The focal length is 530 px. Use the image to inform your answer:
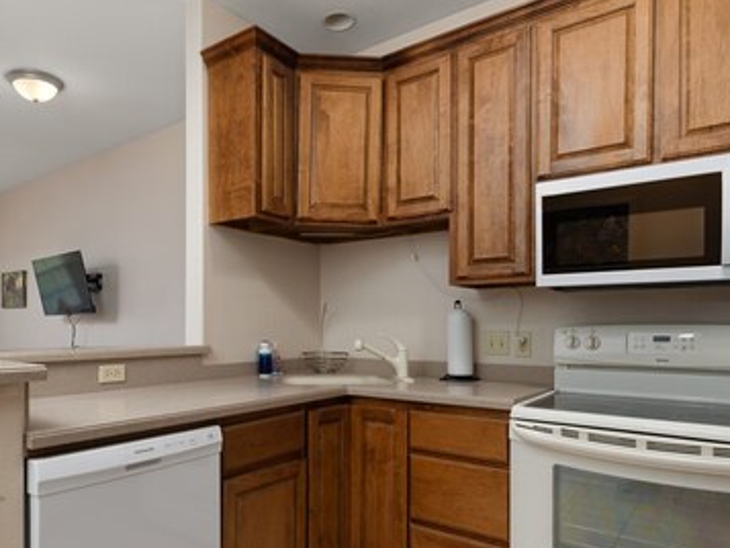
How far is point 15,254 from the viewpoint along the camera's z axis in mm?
5399

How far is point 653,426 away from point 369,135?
1633mm

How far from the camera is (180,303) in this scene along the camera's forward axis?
13.0 ft

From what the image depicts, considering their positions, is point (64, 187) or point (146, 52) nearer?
point (146, 52)

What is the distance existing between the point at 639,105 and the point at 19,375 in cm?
208

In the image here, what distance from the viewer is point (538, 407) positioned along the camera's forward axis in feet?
5.79

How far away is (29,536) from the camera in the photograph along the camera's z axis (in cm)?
108

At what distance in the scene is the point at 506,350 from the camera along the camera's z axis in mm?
2454

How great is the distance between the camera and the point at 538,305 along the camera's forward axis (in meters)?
2.41

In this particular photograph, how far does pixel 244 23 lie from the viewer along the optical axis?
2677mm

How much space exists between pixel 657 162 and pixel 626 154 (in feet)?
0.32

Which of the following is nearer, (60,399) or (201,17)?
(60,399)

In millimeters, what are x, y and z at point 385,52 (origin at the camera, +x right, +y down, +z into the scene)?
(81, -1161, 2975)

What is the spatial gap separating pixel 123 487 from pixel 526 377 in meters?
1.74

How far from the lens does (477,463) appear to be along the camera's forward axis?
1869 mm

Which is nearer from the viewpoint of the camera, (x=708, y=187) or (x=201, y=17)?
(x=708, y=187)

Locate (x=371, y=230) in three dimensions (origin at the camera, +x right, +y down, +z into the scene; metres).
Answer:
(0.01, -0.20, 2.58)

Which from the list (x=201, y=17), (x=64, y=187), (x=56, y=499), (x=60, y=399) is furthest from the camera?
(x=64, y=187)

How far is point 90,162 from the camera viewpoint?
473 cm

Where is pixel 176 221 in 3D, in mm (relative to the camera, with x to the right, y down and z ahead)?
(-1486, -399, 4026)

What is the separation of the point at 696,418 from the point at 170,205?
3628 millimetres

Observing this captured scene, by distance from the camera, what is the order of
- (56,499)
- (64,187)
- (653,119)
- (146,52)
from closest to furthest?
(56,499)
(653,119)
(146,52)
(64,187)

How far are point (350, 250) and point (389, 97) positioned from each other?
808 millimetres
